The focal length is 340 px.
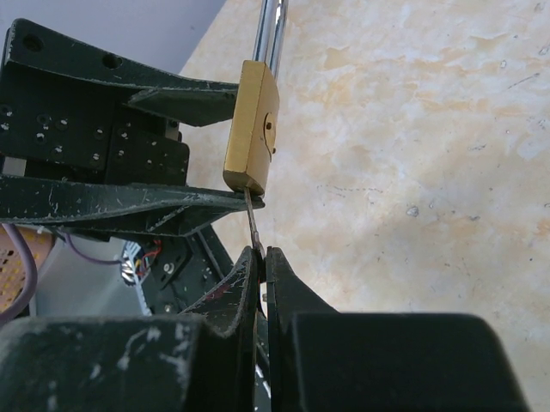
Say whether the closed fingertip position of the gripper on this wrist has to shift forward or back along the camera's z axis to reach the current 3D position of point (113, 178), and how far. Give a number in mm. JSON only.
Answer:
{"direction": "forward", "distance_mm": 39}

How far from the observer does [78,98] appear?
0.173m

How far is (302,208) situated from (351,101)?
4.61 inches

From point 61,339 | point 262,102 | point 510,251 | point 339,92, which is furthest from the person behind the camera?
point 339,92

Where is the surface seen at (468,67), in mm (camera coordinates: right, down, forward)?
(156, -114, 267)

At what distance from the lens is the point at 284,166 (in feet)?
1.209

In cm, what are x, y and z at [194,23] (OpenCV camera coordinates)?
(-15.2, -35.1, 63.3)

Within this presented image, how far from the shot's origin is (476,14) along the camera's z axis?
0.276m

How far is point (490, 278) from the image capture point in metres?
0.217

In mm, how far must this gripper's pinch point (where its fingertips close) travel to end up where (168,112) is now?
102

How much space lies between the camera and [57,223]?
0.161m

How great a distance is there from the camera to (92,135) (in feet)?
0.585

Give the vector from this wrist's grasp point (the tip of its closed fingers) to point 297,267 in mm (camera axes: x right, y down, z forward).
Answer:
(25, 35, 170)

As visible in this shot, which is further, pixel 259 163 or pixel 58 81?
pixel 58 81

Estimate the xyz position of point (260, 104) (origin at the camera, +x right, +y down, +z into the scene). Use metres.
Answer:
(-0.005, -0.040, 0.128)

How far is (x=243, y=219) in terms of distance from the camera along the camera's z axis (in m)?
0.386

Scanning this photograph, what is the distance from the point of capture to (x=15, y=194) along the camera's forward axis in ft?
0.482

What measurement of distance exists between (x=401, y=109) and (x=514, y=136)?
3.61 inches

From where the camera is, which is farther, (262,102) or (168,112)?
(168,112)

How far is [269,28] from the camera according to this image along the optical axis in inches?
6.75

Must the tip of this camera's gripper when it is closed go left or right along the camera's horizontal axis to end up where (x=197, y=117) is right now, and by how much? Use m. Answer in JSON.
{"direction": "left", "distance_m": 0.041}

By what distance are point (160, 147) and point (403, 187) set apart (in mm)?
189

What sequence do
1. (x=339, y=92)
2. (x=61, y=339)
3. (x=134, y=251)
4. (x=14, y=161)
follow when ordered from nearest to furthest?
(x=61, y=339), (x=14, y=161), (x=339, y=92), (x=134, y=251)

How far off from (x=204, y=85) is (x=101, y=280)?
1.648 ft

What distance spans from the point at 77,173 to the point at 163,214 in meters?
0.051

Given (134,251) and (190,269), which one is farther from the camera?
(134,251)

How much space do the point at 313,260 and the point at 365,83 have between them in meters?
0.180
